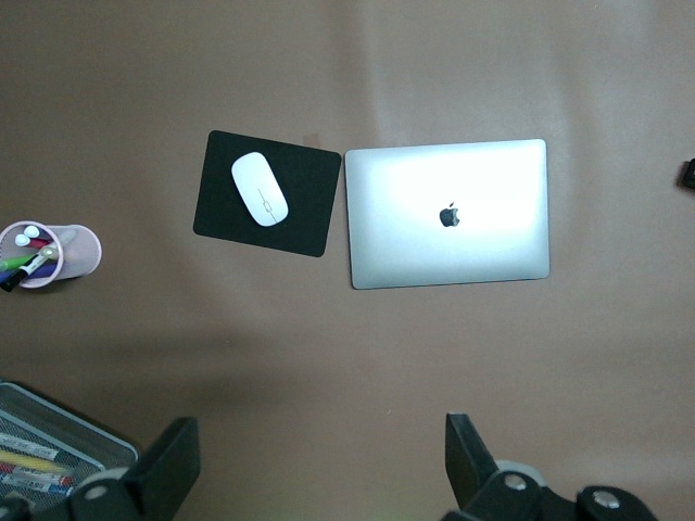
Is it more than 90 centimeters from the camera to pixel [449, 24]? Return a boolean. False
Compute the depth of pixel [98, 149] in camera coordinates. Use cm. 64.5 centimeters.
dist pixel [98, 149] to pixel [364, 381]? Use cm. 55.0 centimeters.
